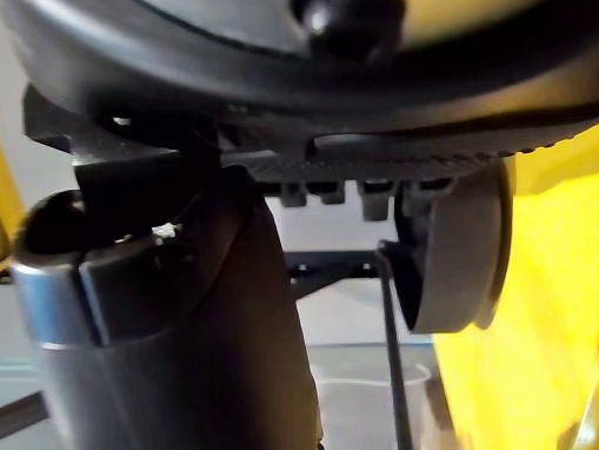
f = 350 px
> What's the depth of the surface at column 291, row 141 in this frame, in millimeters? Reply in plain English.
It's 65 millimetres away.
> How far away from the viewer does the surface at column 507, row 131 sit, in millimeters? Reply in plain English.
I'd say 59 millimetres.
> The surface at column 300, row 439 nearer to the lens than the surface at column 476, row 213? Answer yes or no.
Yes
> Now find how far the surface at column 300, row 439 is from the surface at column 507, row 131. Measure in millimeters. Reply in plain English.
About 74 millimetres.
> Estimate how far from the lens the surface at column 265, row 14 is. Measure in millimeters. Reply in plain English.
Its depth is about 49 millimetres.
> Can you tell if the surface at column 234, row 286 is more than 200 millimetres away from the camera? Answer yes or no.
No
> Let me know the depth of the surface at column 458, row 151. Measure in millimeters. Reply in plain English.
65 millimetres, roughly.
